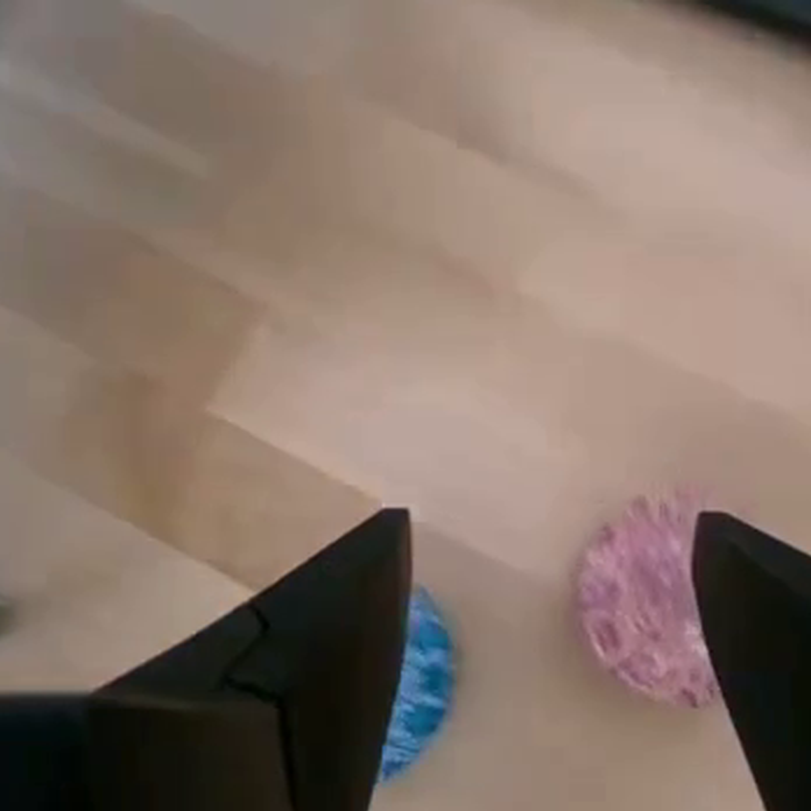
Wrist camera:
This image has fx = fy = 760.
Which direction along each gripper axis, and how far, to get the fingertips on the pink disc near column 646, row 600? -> Move the gripper 4.3cm to the right, 9.6cm down and 12.7cm forward.
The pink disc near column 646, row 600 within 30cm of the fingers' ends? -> Yes.
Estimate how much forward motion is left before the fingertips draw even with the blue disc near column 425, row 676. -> The blue disc near column 425, row 676 is 9.0cm ahead.
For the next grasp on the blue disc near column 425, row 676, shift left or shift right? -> For the blue disc near column 425, row 676, it's left.
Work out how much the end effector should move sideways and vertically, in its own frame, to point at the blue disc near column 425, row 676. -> Move 3.1cm to the left and 9.8cm down.
